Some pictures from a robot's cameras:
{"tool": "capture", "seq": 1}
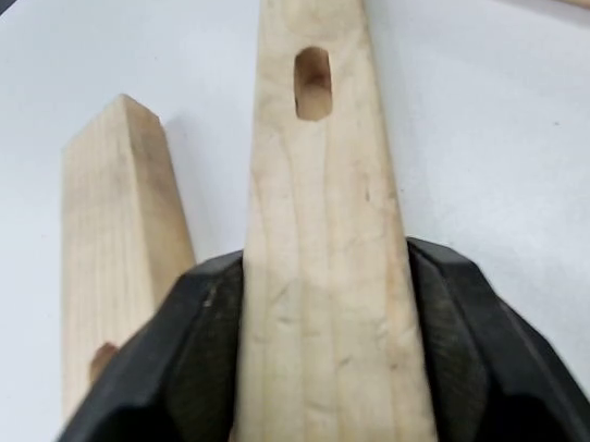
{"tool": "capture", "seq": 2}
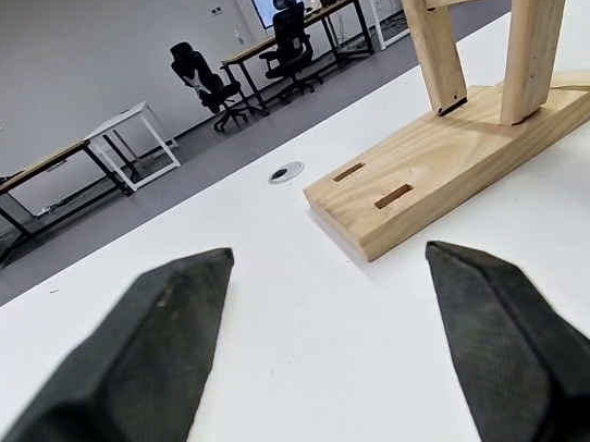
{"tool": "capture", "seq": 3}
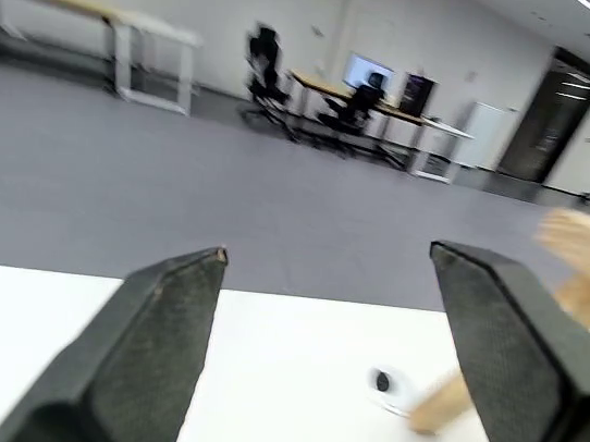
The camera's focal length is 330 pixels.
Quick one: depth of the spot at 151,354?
63 millimeters
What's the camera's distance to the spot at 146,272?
73 millimeters
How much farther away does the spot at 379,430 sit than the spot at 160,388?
249 millimeters
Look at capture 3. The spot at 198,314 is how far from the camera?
85 millimeters
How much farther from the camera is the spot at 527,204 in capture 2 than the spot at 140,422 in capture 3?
177 millimeters
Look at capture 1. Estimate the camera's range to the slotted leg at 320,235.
82 millimeters
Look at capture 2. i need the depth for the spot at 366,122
502 millimeters
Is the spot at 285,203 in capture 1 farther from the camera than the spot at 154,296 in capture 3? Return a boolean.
true
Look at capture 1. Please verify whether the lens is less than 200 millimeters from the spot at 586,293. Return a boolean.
true
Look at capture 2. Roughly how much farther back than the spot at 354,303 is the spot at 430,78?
103 millimeters
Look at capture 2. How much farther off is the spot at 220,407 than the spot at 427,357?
30 millimeters
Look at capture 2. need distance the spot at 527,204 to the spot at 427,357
144 millimeters
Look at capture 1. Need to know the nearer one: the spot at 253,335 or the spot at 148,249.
the spot at 253,335
